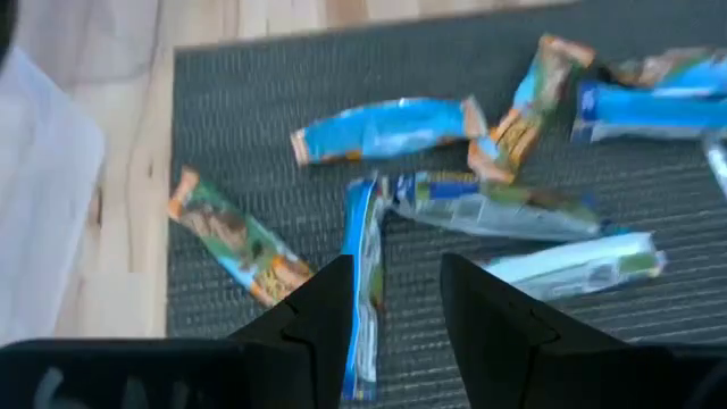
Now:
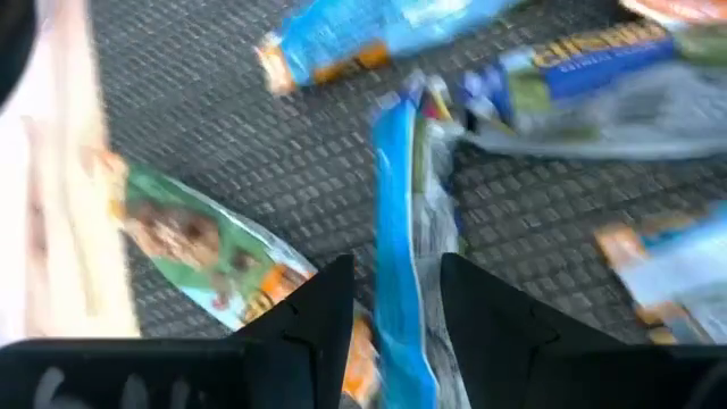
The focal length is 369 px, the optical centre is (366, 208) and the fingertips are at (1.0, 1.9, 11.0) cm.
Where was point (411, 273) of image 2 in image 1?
[356, 265]
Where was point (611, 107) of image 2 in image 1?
[458, 207]
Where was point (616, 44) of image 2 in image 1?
[460, 181]
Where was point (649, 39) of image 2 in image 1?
[473, 182]
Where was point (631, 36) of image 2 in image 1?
[467, 179]
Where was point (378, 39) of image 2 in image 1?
[358, 148]
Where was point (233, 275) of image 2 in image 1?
[254, 255]
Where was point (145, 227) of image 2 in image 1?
[203, 218]
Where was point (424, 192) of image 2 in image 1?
[369, 230]
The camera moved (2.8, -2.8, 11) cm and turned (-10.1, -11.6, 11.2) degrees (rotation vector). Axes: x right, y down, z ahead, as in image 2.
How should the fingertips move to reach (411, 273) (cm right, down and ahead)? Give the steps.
Match in image 1: (356, 265)
Lens distortion: small
With the camera's turn undone = (356, 265) rotated by (10.1, 11.6, -11.2) degrees = (436, 194)
Shift in y = 194 - 273 = -79 px
Pixels from centre = 194 - 208 = -14 px
Depth = (focal length * move down - pixels from centre * move ahead) / shift = (369 * (-2.8) - (-14) * 11) / (-79) = (-1033.2 - (-154)) / (-79) = -879.2 / (-79) = 11.1 cm
Right of the camera = (x - centre x) * depth / focal length = (411 - 366) * 11.1 / 369 = 1.4 cm
Down from the camera = (y - centre y) * depth / focal length = (273 - 208) * 11.1 / 369 = 2.0 cm
From the fingertips = (right, down, depth) - fingertips = (1.4, 2.0, 11.1) - (1.0, 1.9, 11.0) = (0.4, 0.1, 0.1) cm
Would the fingertips close on that exact spot? yes
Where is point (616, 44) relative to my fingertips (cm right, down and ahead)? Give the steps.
Match in image 1: (460, 181)
Lens distortion: small
With the camera's turn undone = (460, 181) rotated by (10.1, 11.6, -11.2) degrees = (535, 82)
Shift in x = 535 - 616 = -81 px
Pixels from centre = 535 - 366 = 169 px
Depth = (focal length * move right - pixels from centre * move ahead) / shift = (369 * 2.8 - 169 * 11) / (-81) = (1033.2 - 1859) / (-81) = -825.8 / (-81) = 10.2 cm
Right of the camera = (x - centre x) * depth / focal length = (616 - 366) * 10.2 / 369 = 6.9 cm
Down from the camera = (y - centre y) * depth / focal length = (44 - 208) * 10.2 / 369 = -4.5 cm
From the fingertips = (right, down, depth) - fingertips = (6.9, -4.5, 10.2) - (1.0, 1.9, 11.0) = (5.9, -6.4, -0.8) cm
Would the fingertips close on that exact spot? no
